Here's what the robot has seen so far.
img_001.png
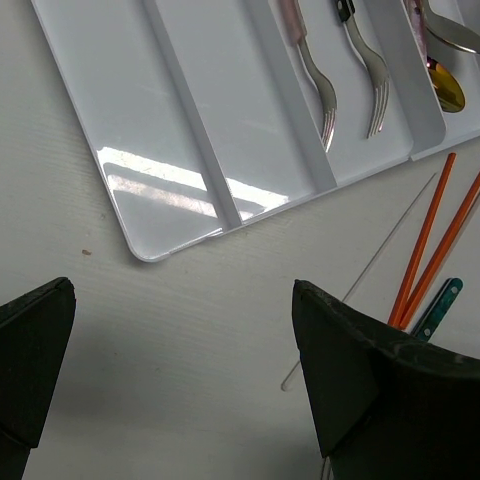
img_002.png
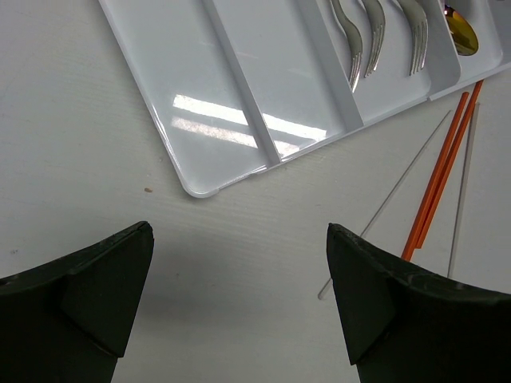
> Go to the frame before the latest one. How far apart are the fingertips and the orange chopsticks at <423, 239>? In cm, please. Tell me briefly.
Looks like 28.2 cm.
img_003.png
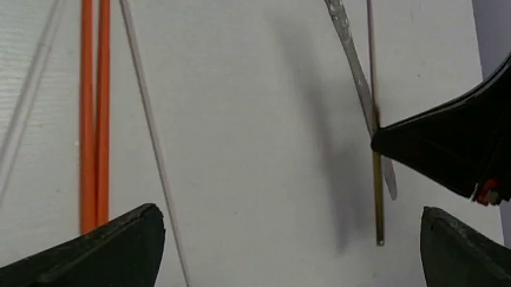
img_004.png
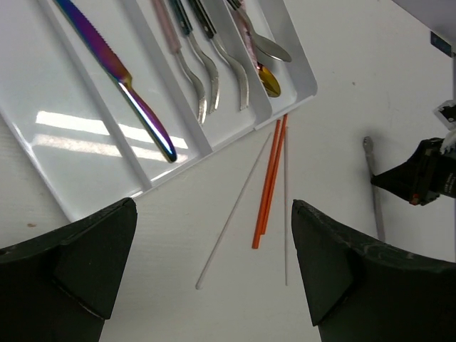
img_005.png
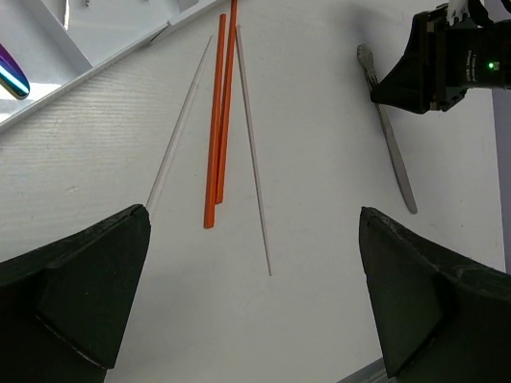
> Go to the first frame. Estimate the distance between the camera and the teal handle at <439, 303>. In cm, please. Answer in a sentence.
It's 34.1 cm away.
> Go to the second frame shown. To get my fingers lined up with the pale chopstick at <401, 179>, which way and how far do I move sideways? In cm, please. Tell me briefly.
Estimate: 15.6 cm right.
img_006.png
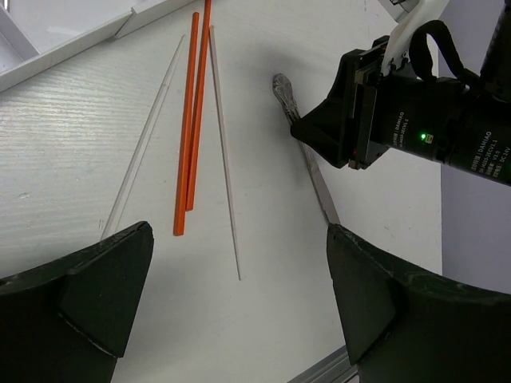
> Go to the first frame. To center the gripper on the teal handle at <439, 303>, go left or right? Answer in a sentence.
I'm going with right.
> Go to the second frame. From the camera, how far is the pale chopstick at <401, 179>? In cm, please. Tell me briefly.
31.1 cm, roughly.
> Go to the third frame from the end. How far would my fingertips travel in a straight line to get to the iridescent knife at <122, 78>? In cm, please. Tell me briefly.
Looks like 21.8 cm.
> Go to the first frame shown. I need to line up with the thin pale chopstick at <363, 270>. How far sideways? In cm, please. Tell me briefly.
Close to 14.8 cm right.
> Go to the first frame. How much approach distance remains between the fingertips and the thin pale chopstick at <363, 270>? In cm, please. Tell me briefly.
11.3 cm more.
